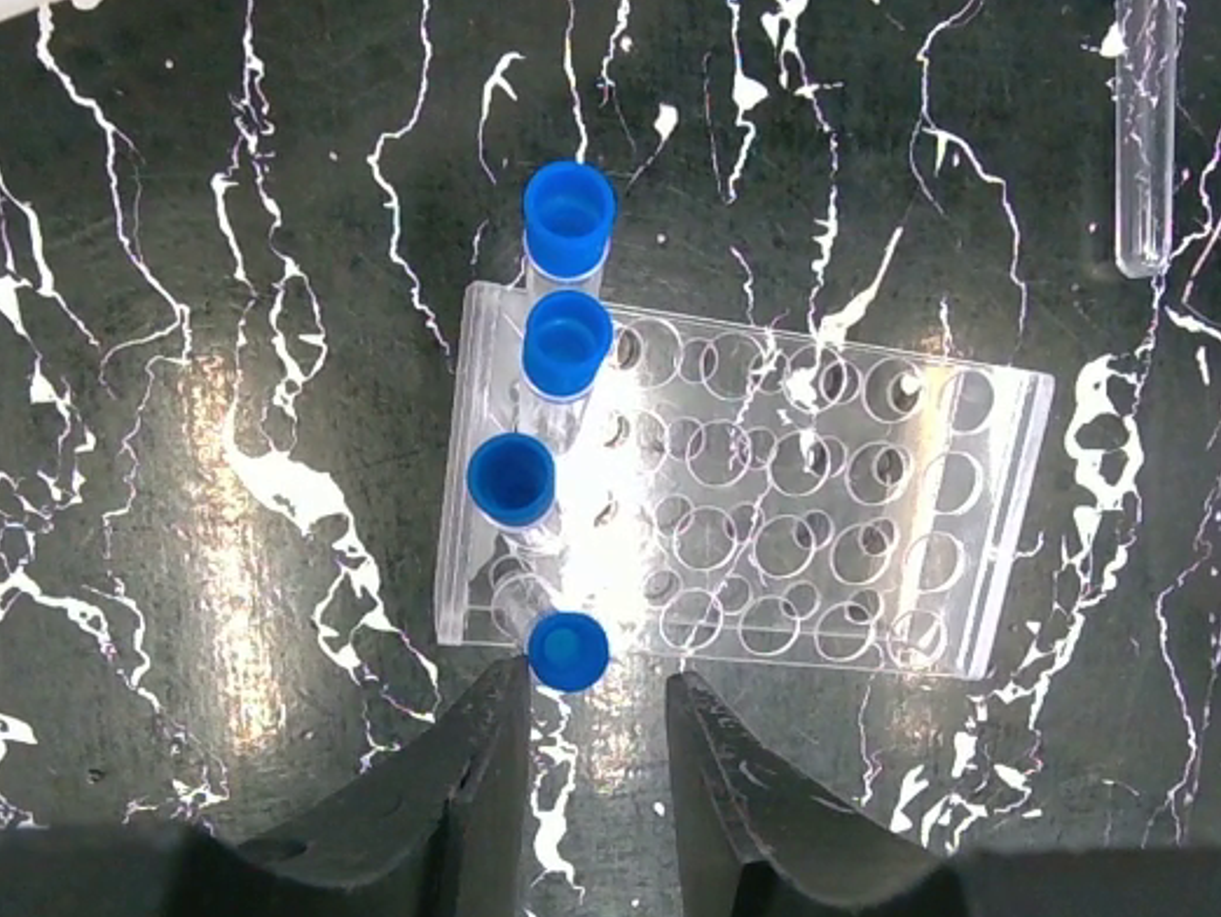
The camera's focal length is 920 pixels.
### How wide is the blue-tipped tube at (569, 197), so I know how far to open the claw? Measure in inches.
Close to 0.5 inches.

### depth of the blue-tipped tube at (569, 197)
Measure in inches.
It's about 5.0 inches away.

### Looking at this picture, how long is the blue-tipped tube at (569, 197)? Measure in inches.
It's 0.7 inches long.

